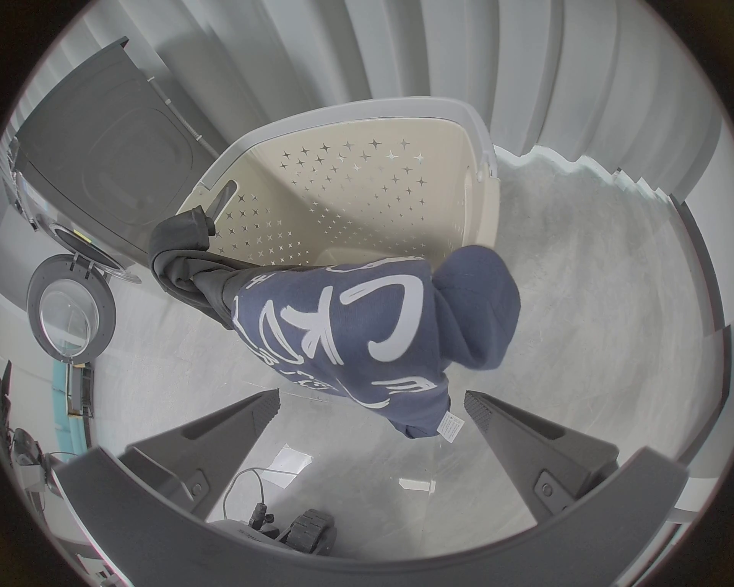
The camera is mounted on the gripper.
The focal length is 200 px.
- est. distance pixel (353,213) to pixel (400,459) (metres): 0.521
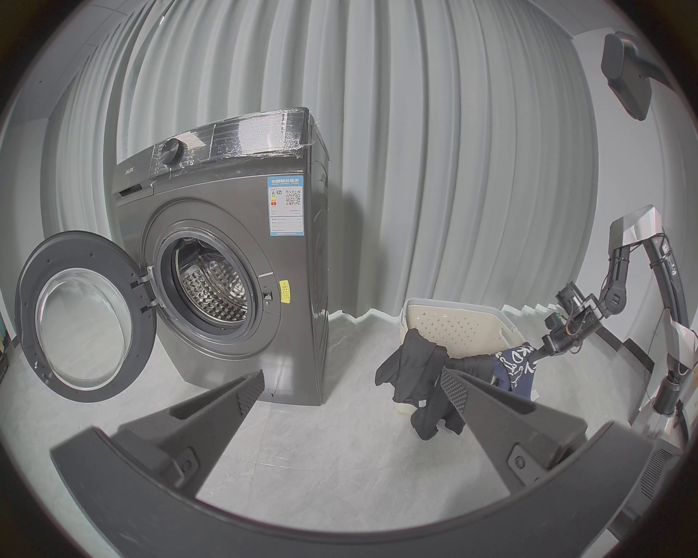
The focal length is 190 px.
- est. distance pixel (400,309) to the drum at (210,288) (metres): 0.993
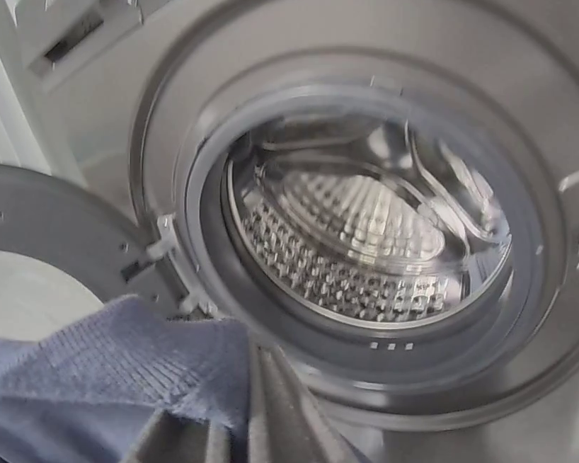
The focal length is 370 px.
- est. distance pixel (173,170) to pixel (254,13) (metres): 0.185
